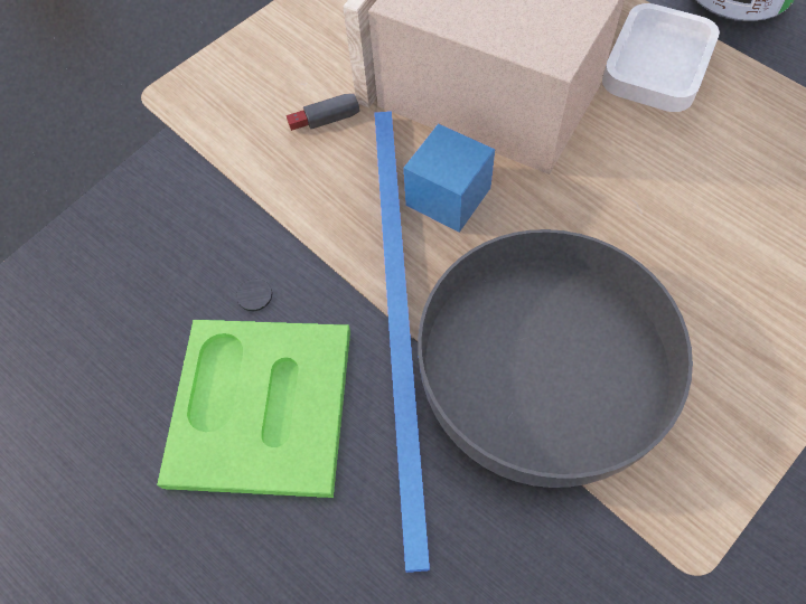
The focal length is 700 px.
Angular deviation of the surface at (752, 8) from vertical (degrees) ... 0
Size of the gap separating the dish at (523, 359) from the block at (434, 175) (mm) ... 27
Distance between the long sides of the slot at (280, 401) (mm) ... 14
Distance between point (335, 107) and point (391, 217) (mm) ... 90
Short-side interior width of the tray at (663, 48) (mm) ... 49
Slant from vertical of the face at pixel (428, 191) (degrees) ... 0
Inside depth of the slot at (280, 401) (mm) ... 5
